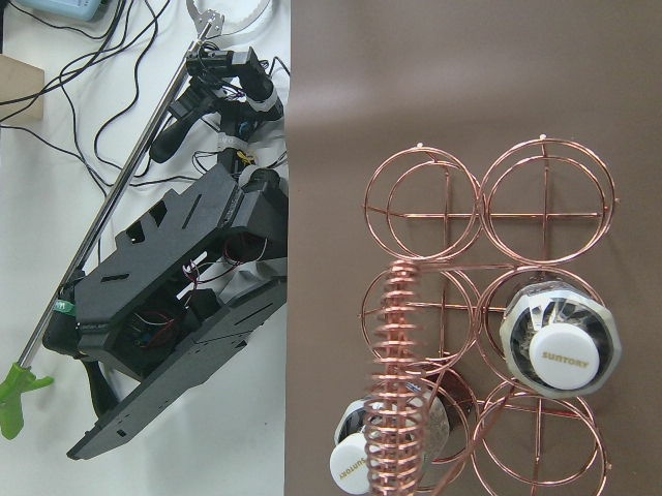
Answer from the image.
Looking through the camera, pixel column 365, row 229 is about 502 mm away.
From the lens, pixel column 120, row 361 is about 539 mm away.
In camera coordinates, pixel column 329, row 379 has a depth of 513 mm.
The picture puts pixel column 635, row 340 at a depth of 404 mm.
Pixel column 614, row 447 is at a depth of 408 mm.
